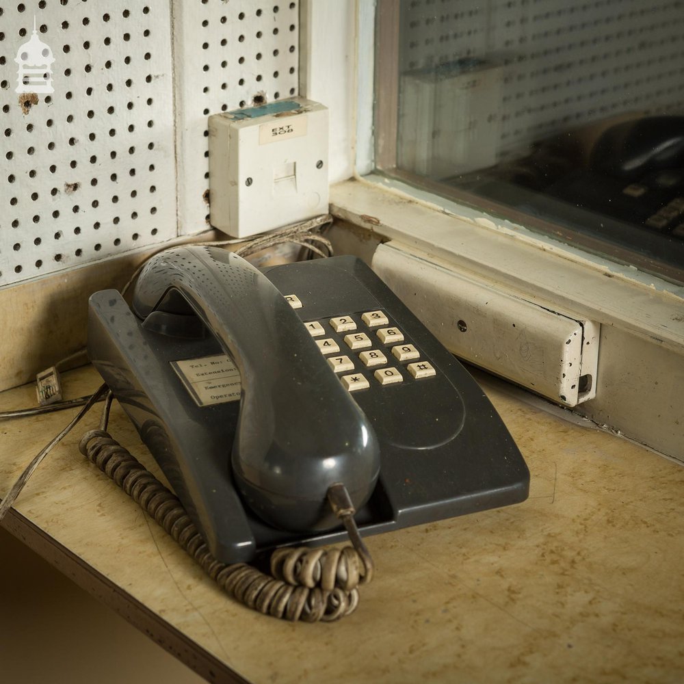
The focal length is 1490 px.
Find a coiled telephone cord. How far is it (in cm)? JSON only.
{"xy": [245, 582], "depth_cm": 65.4}
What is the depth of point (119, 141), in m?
0.822
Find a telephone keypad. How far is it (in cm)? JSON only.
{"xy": [365, 352], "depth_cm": 76.0}
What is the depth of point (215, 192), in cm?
87.9
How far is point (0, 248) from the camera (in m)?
0.792
